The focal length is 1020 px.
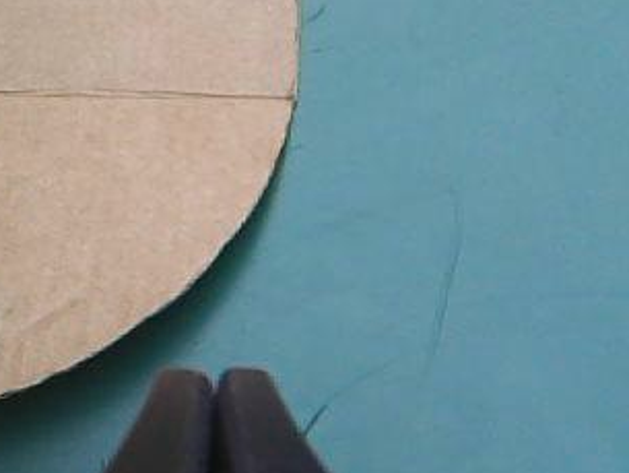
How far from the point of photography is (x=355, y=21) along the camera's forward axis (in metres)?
0.248

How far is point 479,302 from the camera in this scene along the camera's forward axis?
22.3cm

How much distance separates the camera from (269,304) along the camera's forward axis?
220 mm

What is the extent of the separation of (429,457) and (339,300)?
0.036 metres

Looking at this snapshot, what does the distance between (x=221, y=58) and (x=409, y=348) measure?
81 mm

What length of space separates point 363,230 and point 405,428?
4.3 centimetres

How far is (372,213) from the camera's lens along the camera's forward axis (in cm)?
22.8

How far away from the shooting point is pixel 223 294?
221mm

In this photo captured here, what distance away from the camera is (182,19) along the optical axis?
246mm

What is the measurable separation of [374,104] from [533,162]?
0.123 ft

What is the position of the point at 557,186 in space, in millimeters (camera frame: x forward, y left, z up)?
(233, -53, 11)

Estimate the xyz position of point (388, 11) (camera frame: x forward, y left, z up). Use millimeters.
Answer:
(249, -18, 55)

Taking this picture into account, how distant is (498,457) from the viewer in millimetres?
211

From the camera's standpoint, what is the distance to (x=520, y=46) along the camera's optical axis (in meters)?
0.245

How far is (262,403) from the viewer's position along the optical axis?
0.357 ft

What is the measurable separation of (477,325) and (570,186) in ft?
0.126

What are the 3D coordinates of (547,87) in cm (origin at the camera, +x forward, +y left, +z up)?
(24.1, -5.3, 3.4)

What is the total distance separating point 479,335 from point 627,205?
0.044 m
